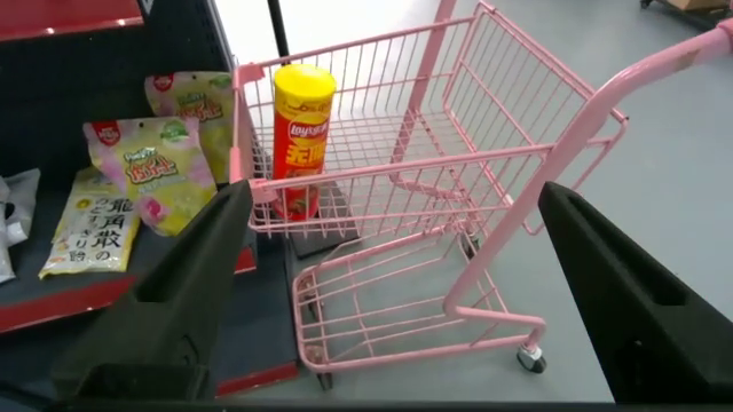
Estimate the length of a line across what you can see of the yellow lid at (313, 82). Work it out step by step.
Real size ≈ 6.7 cm
Endpoints: (274, 82), (336, 82)
Apparent size = 336 − 274 = 62 px
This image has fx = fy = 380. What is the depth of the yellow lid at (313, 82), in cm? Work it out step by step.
Distance from the camera = focal length × real size / apparent size = 380 × 6.7 / 62 = 41.1 cm
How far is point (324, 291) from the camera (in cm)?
109.5
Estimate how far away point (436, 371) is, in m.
1.013
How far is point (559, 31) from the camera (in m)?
2.454
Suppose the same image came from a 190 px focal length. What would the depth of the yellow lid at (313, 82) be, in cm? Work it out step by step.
Distance from the camera = focal length × real size / apparent size = 190 × 6.7 / 62 = 20.5 cm
